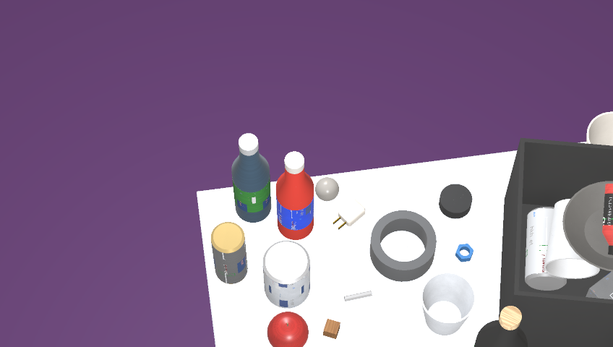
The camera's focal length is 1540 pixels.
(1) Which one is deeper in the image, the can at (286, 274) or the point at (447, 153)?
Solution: The point at (447, 153).
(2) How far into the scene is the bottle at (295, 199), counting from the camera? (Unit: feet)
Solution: 7.8 feet.
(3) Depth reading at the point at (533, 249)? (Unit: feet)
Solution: 8.0 feet.
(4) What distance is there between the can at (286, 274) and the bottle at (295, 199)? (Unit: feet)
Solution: 0.4 feet.
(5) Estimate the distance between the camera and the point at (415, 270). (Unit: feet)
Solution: 8.0 feet.
